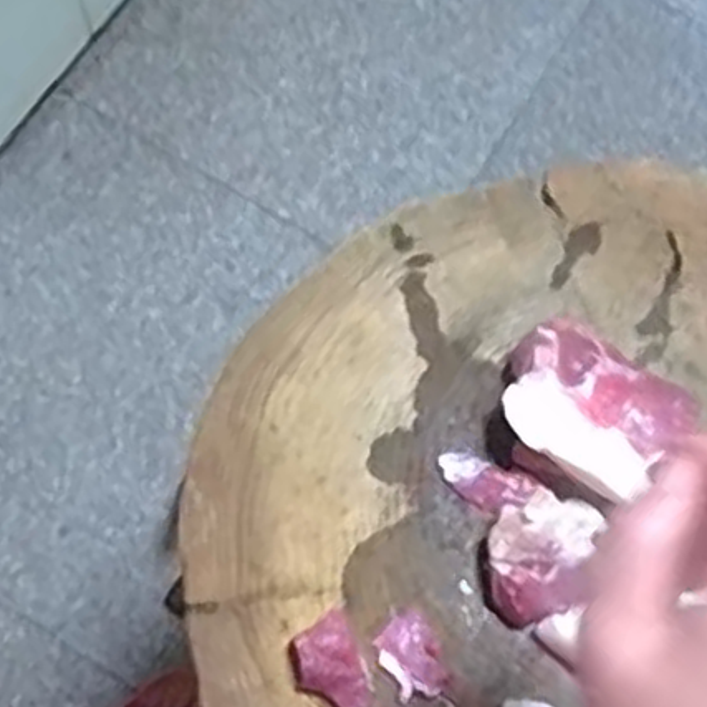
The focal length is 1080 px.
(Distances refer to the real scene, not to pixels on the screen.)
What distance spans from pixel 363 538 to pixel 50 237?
107.3 centimetres

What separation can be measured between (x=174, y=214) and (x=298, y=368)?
983 millimetres

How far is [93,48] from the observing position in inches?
61.86

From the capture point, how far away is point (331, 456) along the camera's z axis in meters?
0.56

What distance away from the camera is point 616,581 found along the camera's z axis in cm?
30.5

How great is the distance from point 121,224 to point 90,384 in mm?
232

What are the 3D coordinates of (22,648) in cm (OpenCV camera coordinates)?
(-39.1, 34.8, 129.2)

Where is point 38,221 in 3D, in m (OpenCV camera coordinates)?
(-0.434, -0.183, 1.511)

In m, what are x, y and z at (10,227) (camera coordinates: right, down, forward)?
(-0.473, -0.174, 1.513)

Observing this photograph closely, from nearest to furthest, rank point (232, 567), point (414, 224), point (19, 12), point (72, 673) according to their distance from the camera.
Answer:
point (232, 567), point (414, 224), point (72, 673), point (19, 12)

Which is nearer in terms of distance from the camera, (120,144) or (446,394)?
(446,394)

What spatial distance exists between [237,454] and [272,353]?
5.9cm

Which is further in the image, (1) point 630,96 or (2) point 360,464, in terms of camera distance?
(1) point 630,96

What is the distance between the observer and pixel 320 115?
155.3cm

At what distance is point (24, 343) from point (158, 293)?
18.6 centimetres

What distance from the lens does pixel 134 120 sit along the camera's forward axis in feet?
5.13

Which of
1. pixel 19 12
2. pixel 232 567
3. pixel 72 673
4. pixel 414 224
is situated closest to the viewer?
pixel 232 567

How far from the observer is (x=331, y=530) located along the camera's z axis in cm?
54.3

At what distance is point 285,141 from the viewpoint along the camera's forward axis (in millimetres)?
1542

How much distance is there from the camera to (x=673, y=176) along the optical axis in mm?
616

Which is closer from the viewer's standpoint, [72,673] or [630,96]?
[72,673]

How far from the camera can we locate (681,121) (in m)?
1.56

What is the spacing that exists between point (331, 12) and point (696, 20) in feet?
1.79
